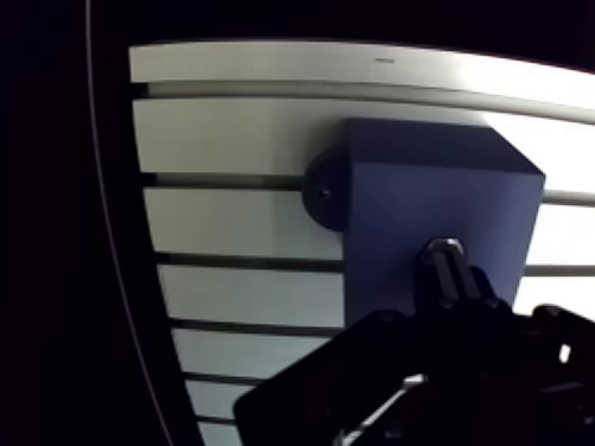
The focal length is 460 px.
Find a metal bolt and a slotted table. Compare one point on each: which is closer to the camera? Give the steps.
Metal bolt: at (444, 260), depth ≈ 16.7 cm
Slotted table: at (246, 129), depth ≈ 22.2 cm
Comparison: 16.7 < 22.2
Answer: metal bolt
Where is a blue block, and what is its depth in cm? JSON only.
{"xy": [436, 196], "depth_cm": 16.7}
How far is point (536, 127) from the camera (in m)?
0.23
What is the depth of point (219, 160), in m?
0.23
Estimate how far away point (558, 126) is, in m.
0.23
